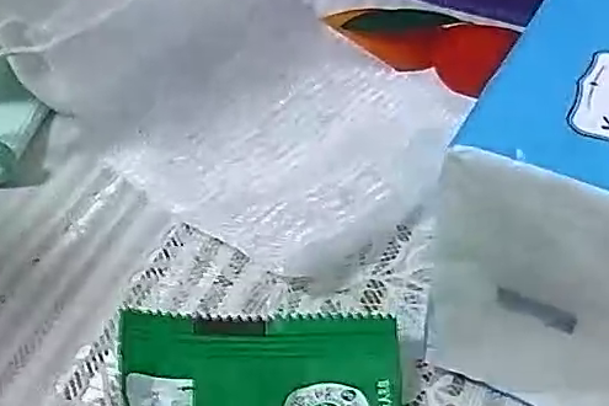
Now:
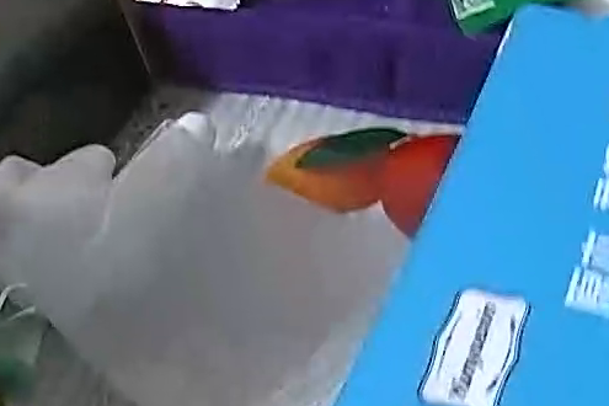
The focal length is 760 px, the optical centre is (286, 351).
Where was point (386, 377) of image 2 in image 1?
[520, 111]
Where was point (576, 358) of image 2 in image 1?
out of view
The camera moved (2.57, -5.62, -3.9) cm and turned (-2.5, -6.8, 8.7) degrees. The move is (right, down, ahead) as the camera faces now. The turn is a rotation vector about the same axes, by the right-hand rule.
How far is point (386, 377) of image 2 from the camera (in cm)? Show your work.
In image 1: (520, 111)
Lens distortion: too large to triangulate
Estimated depth: about 14.8 cm
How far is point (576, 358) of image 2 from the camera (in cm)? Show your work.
In image 1: out of view, so can't triangulate
Estimated depth: about 13.6 cm
